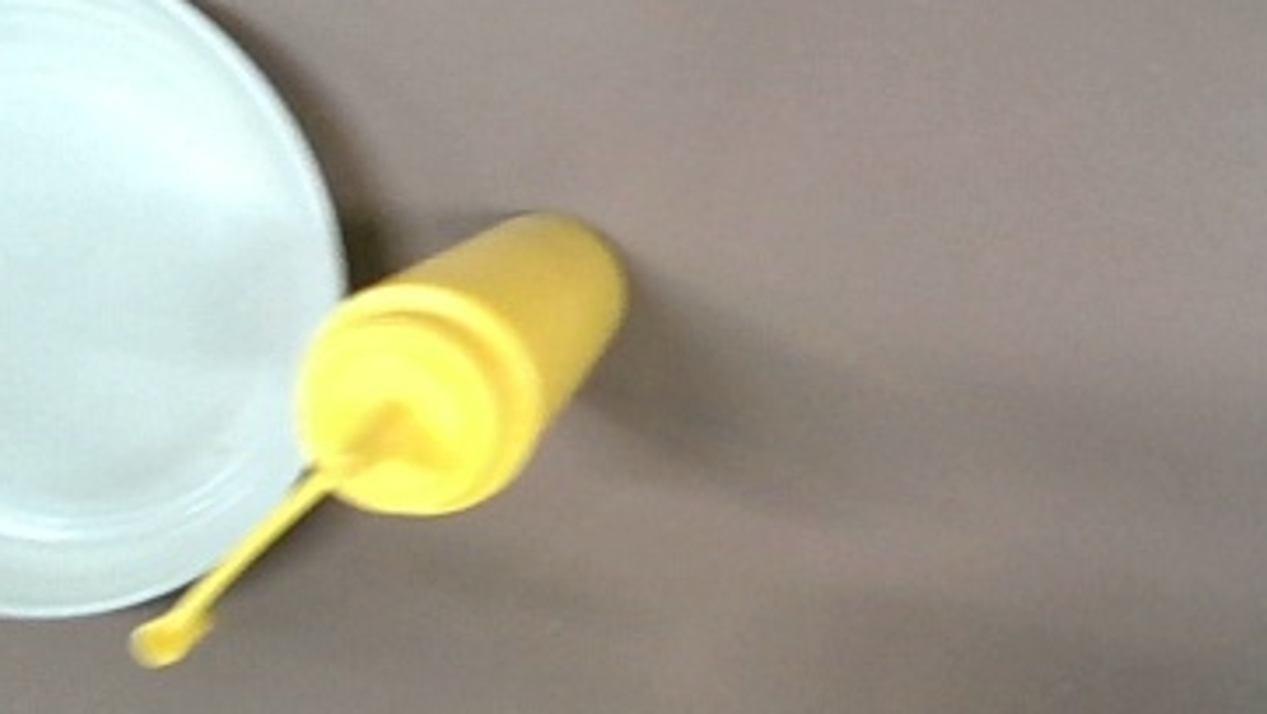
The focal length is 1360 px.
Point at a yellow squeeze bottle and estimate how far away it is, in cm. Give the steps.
Position in the image: (439, 372)
Edge pixels: (315, 342), (404, 512)
Size in the image = sqrt((404 - 315)**2 + (512 - 342)**2) = 192 px
True size ~ 3.7 cm
Depth = focal length * true size / size in the image = 1360 * 3.7 / 192 = 26.2 cm
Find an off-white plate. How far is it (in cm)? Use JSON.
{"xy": [12, 250], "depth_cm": 39.7}
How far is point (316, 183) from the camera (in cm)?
36.9
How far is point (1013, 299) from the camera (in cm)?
39.5
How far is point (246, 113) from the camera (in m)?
0.375
